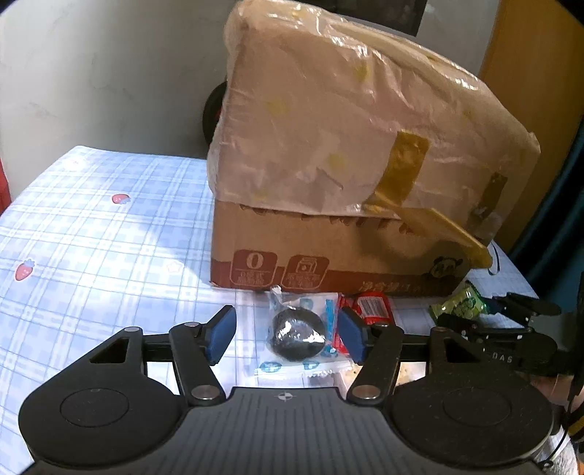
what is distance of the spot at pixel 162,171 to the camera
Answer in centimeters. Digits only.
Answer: 38.3
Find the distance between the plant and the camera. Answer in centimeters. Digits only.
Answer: No plant visible
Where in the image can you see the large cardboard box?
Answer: 347,205
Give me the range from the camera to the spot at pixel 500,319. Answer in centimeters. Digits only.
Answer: 29.2
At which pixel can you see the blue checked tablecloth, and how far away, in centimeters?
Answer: 91,234, 25.1 cm
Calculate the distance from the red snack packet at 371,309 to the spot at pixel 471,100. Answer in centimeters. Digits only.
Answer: 20.2
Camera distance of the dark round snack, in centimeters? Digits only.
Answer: 20.6
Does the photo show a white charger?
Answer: No
